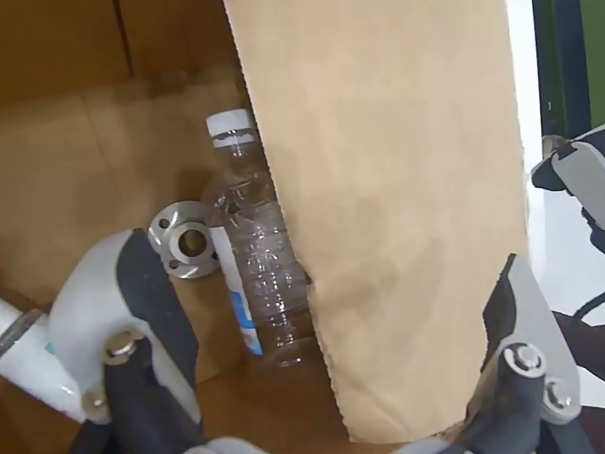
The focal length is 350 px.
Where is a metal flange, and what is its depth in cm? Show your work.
Position in the image: (184, 238)
Edge pixels: (174, 203), (190, 279)
Size in pixels = sqrt((190 - 174)^2 + (279 - 203)^2) = 78 px
Actual size ≈ 5.2 cm
Depth = focal length * actual size / size in pixels = 350 * 5.2 / 78 = 23.3 cm
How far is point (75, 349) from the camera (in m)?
0.082
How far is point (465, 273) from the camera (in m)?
0.173
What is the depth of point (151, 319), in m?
0.090
